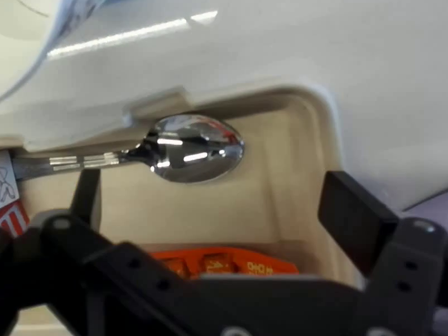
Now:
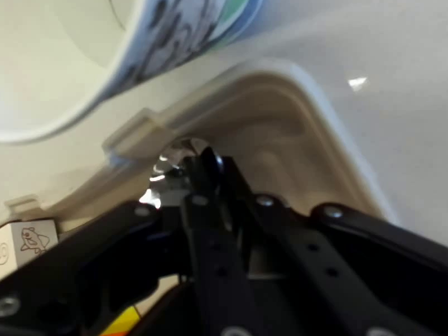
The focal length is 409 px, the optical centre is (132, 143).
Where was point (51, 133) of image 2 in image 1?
out of view
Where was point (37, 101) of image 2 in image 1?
out of view
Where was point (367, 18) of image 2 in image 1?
out of view
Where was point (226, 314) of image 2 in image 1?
on the gripper
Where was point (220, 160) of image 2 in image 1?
moved
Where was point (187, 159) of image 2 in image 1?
moved
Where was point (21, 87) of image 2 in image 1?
out of view
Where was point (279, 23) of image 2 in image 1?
out of view
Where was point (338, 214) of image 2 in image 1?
on the gripper
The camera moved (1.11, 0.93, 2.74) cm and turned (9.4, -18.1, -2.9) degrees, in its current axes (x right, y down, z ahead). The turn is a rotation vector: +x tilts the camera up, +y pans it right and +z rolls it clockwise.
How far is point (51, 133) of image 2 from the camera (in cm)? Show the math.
In image 1: out of view, so can't triangulate
Estimated depth: about 7.9 cm
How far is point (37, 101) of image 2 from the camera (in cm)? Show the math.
In image 1: out of view, so can't triangulate
Estimated depth: about 10.8 cm
